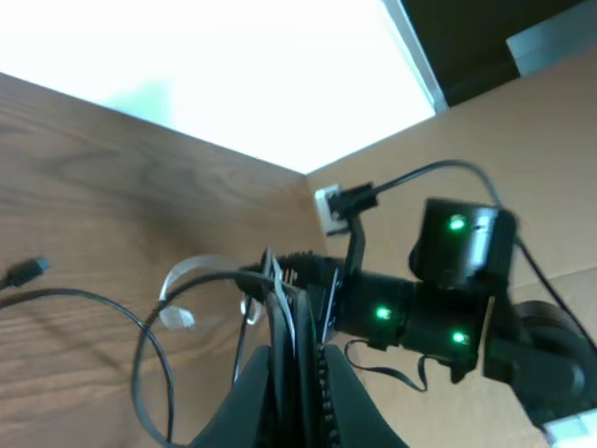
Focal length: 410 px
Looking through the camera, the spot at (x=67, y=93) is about 0.49 m away.
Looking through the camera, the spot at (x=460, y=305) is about 0.30 m away.
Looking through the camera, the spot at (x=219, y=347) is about 0.58 m away.
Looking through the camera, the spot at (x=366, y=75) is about 0.67 m away.
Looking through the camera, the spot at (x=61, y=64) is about 0.44 m away.
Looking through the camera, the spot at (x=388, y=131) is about 0.94 m away.
